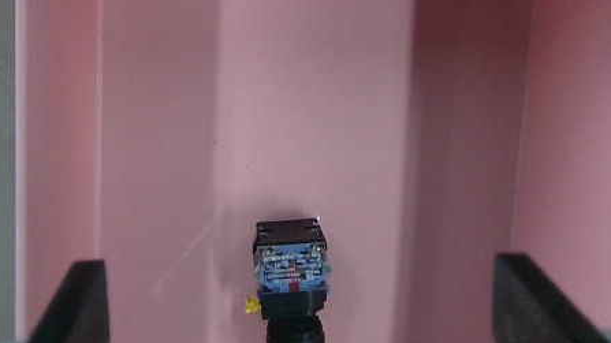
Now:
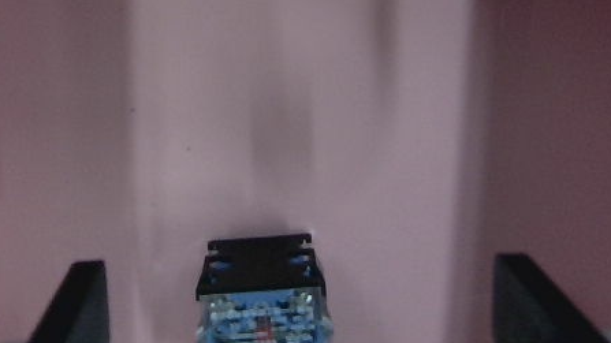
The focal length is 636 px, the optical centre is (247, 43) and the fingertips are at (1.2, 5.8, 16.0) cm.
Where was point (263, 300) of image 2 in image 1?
[292, 250]
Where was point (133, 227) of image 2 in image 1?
[212, 213]
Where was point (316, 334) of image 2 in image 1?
[322, 270]
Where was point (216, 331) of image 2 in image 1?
[265, 268]
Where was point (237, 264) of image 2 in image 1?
[276, 231]
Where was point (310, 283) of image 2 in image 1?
[319, 240]
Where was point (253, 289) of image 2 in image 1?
[287, 242]
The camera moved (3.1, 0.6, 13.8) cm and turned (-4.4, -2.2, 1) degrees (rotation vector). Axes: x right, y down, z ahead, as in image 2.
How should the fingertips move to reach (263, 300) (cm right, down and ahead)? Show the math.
In image 1: (292, 250)
Lens distortion: small
With the camera's turn undone = (292, 250) rotated by (4.4, 2.2, -1) degrees = (319, 197)
Parallax in y = 197 - 300 = -103 px
Pixels from centre = 197 - 43 = 154 px
Depth = (focal length × move down - pixels from centre × move ahead) / parallax = (636 × 0.6 - 154 × 13.8) / (-103) = (381.6 - 2125.2) / (-103) = -1743.6 / (-103) = 16.9 cm
Right of the camera = (x - centre x) × depth / focal length = (263 - 247) × 16.9 / 636 = 0.4 cm
Down from the camera = (y - centre y) × depth / focal length = (300 - 43) × 16.9 / 636 = 6.8 cm
Offset = (right, down, depth) - fingertips = (0.4, 6.8, 16.9) - (1.2, 5.8, 16.0) = (-0.8, 1.0, 0.9) cm
Between the fingers? maybe
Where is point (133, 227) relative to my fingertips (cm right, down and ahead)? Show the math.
In image 1: (212, 213)
Lens distortion: small
With the camera's turn undone = (212, 213) rotated by (4.4, 2.2, -1) degrees = (239, 162)
Parallax in x = 239 - 133 = 106 px
Pixels from centre = 239 - 247 = -8 px
Depth = (focal length × move right - pixels from centre × move ahead) / parallax = (636 × 3.1 - (-8) × 13.8) / 106 = (1971.6 - (-110.4)) / 106 = 2082 / 106 = 19.6 cm
Right of the camera = (x - centre x) × depth / focal length = (133 - 247) × 19.6 / 636 = -3.5 cm
Down from the camera = (y - centre y) × depth / focal length = (227 - 43) × 19.6 / 636 = 5.7 cm
Offset = (right, down, depth) - fingertips = (-3.5, 5.7, 19.6) - (1.2, 5.8, 16.0) = (-4.7, -0.1, 3.6) cm
Between the fingers? no
